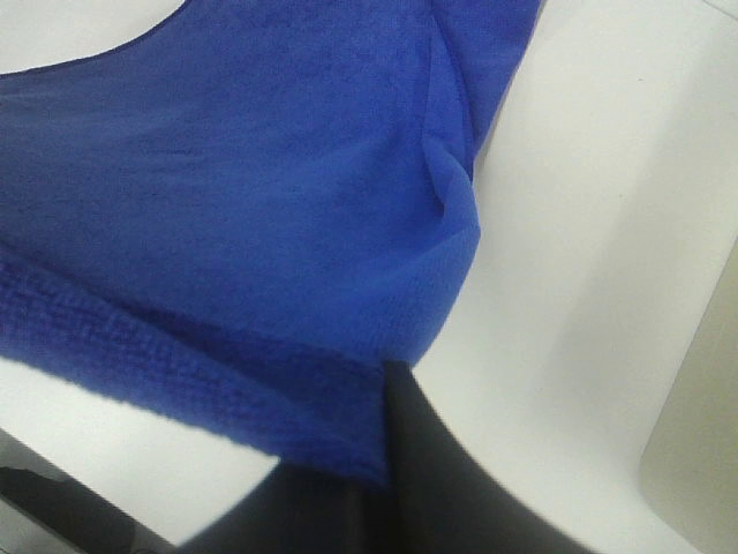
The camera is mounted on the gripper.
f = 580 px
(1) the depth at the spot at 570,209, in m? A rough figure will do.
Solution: Roughly 0.45 metres from the viewpoint.
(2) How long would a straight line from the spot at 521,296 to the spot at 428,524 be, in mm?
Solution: Roughly 386 millimetres in a straight line.
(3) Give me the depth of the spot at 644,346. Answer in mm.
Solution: Roughly 432 millimetres.
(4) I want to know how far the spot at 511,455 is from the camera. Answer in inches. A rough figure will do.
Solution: Close to 17 inches.
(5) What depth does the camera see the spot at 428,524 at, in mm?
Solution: It's roughly 65 millimetres from the lens.
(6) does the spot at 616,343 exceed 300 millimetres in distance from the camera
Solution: Yes
